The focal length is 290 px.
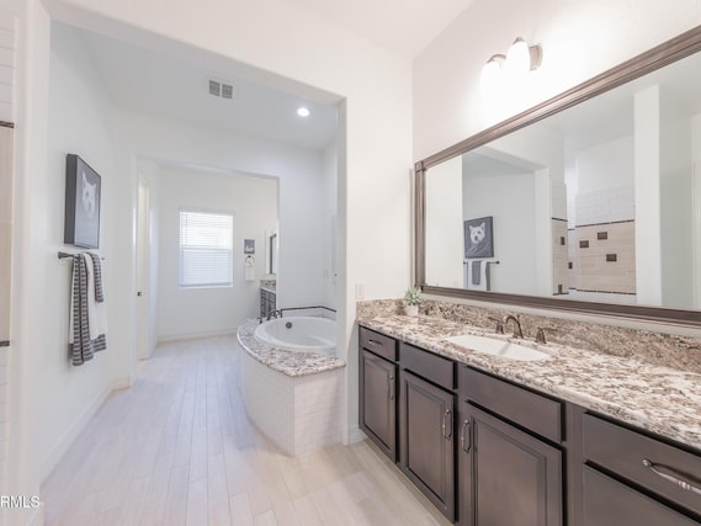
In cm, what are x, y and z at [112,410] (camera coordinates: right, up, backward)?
(-207, -129, -244)

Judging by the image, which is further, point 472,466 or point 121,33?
point 121,33

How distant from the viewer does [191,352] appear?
4080 millimetres

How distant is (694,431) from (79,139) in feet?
11.1

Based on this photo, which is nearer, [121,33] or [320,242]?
[121,33]

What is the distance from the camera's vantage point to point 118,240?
287cm

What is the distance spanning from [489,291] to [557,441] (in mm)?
965

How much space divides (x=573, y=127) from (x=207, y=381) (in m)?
3.72

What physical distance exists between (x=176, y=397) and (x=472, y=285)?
9.33 ft

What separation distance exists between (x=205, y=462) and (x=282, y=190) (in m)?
2.99

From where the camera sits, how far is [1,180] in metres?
1.14

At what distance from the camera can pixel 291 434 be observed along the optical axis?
75.3 inches

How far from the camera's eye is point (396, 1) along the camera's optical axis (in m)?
1.84

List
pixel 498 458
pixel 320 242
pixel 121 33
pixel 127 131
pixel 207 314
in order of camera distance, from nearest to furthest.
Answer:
pixel 498 458
pixel 121 33
pixel 127 131
pixel 320 242
pixel 207 314

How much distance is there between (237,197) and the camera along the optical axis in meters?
5.24

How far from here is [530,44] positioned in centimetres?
155

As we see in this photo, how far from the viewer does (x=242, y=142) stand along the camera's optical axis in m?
3.53

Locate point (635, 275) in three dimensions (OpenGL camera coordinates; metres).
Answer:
(1.16, -0.05, -1.20)

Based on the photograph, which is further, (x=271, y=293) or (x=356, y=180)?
(x=271, y=293)

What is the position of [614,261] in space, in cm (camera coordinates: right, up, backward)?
(114, 1, -127)

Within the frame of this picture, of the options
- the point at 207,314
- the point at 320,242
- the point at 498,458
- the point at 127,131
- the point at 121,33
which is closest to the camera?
the point at 498,458

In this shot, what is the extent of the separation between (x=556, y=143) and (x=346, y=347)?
1.74 metres

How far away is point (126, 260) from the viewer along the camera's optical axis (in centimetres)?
290
